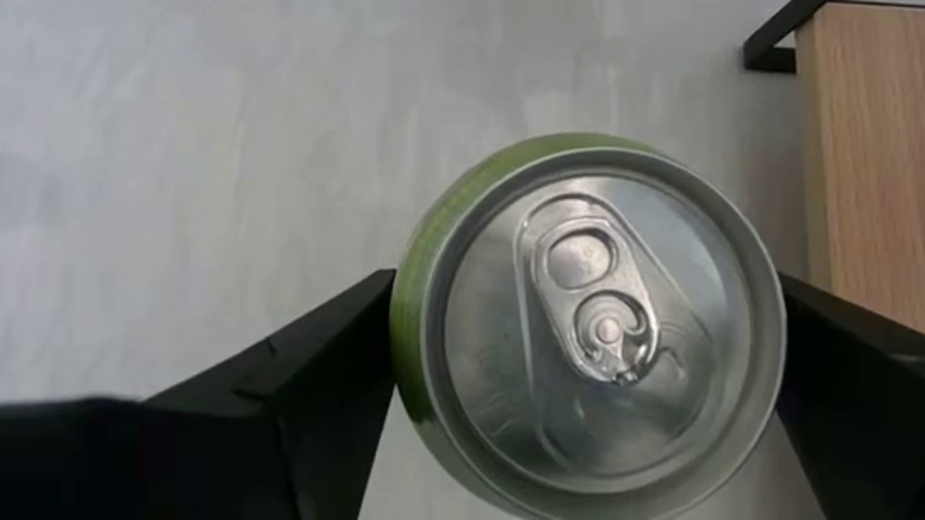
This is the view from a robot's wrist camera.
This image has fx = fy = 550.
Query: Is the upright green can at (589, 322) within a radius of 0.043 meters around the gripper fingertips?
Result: Yes
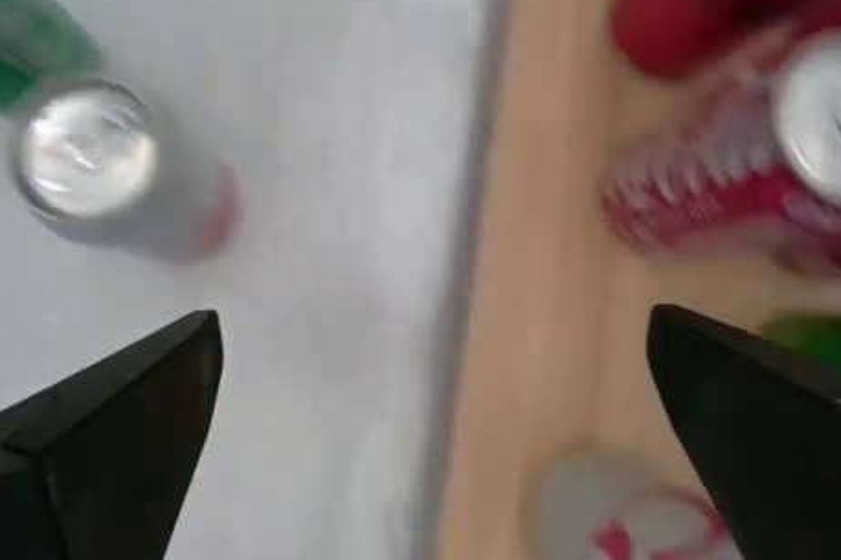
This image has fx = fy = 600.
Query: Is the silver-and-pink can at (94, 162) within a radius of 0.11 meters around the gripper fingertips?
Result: No
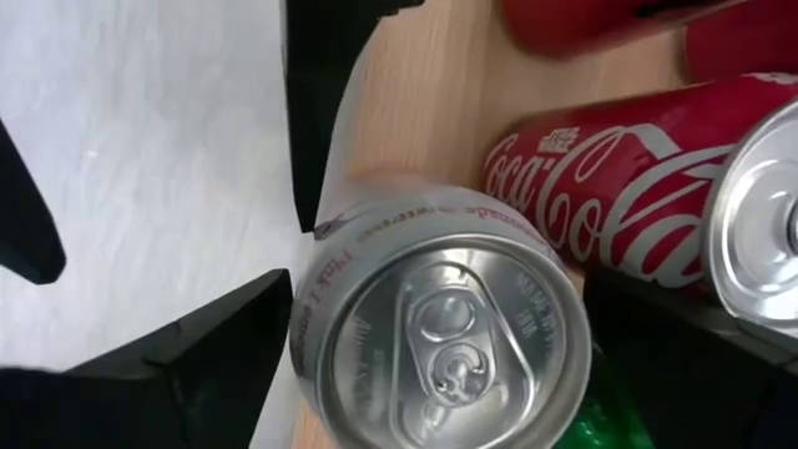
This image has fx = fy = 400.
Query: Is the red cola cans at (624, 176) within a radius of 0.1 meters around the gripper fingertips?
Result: Yes
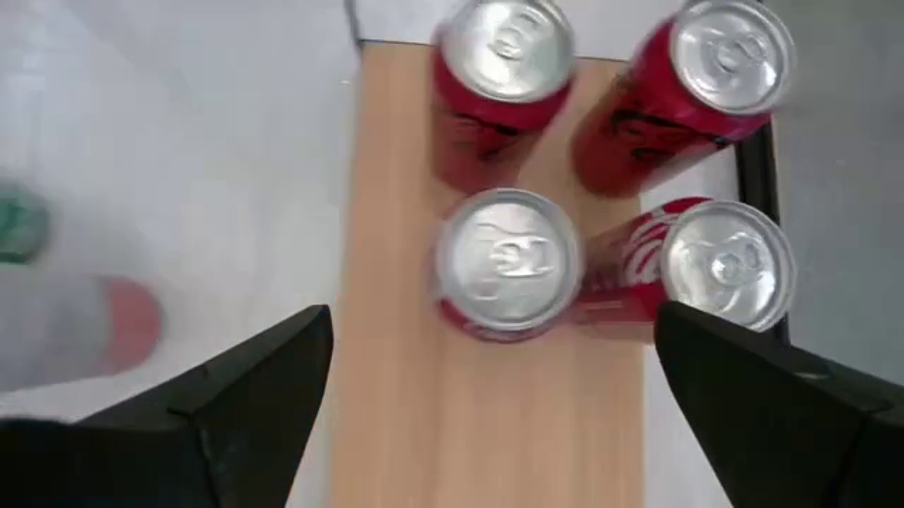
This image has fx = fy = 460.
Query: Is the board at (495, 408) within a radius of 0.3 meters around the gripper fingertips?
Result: Yes
